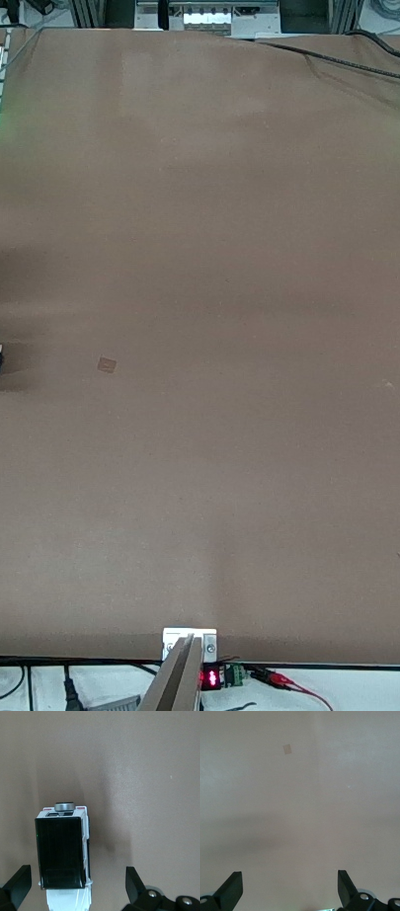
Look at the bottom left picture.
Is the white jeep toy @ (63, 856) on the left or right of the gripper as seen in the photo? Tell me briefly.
Left!
